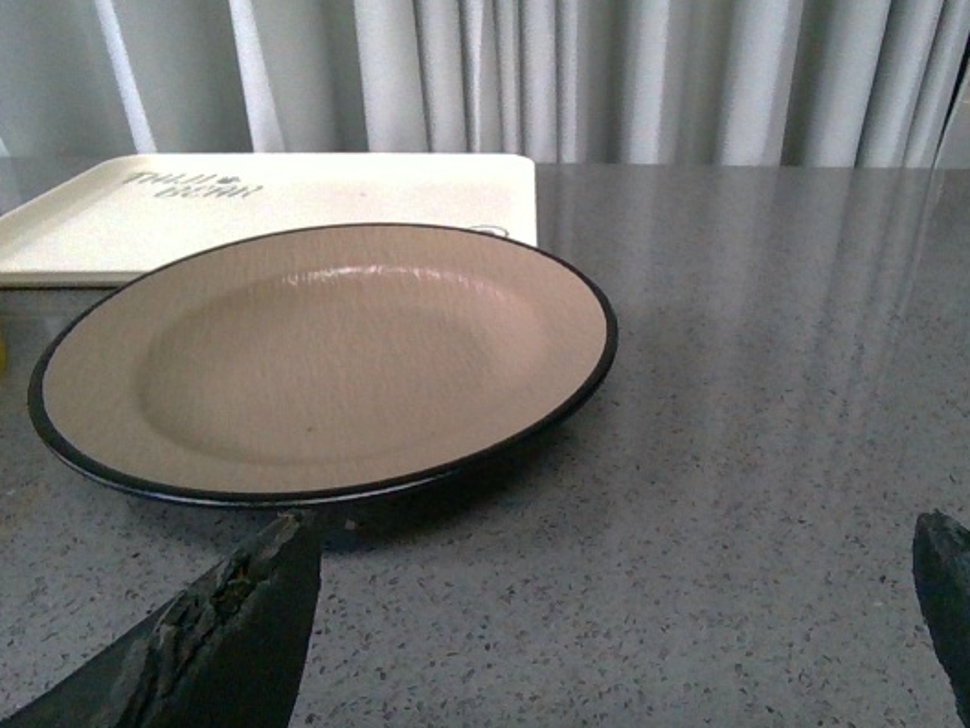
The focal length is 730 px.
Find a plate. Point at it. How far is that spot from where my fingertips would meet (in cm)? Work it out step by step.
Where the fingertips would meet: pixel (597, 533), depth: about 10.0 cm
Plate: pixel (326, 364), depth: about 32.5 cm
Forward = object depth - fingertip depth = 32.5 - 10.0 = 22.5 cm
Right of the fingertips: about -10.3 cm
Down from the fingertips: about -2.4 cm
Distance = sqrt(forward^2 + right^2 + down^2) = sqrt(22.5^2 + (-10.3)^2 + (-2.4)^2) = 24.9 cm
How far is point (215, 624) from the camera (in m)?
0.074
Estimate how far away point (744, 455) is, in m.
0.308
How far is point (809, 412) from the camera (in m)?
0.338
